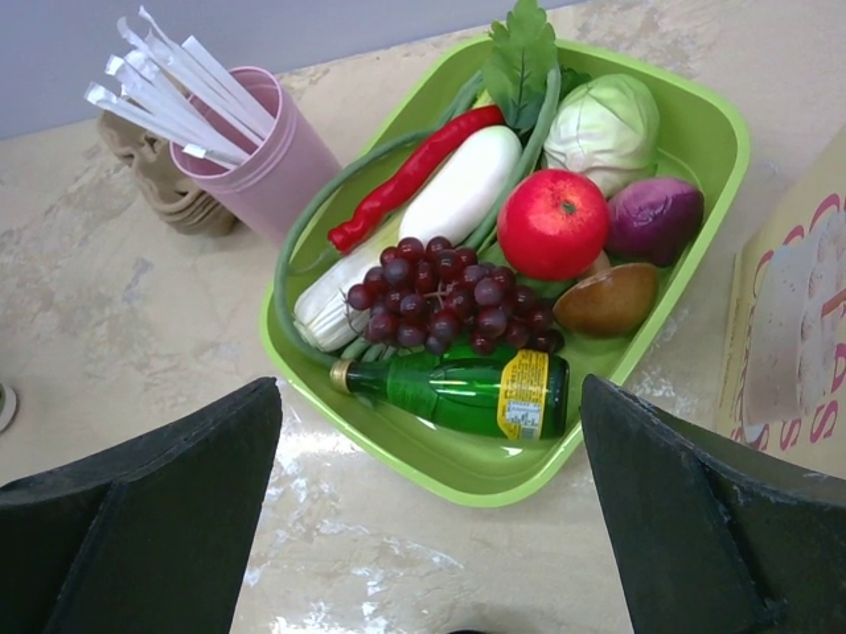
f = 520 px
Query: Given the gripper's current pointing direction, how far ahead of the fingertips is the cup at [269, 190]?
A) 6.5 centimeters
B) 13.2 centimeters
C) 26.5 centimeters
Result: C
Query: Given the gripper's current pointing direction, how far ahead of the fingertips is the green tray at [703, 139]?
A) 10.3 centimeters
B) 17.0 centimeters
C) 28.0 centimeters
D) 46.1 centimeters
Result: C
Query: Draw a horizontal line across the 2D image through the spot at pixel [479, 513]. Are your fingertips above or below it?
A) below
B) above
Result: B
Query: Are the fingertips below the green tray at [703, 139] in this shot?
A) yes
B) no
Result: A
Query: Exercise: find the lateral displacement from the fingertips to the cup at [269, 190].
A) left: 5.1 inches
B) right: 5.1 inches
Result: A
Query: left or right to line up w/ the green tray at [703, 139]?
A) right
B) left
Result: A
